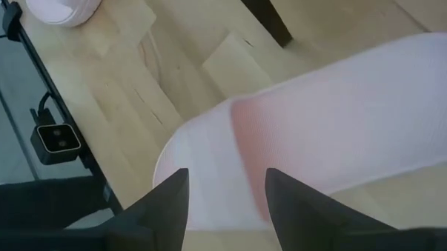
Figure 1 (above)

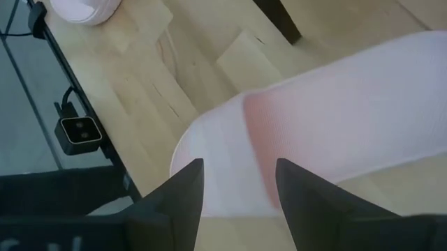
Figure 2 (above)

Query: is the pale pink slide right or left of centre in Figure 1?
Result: right
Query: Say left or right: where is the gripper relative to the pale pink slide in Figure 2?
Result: left
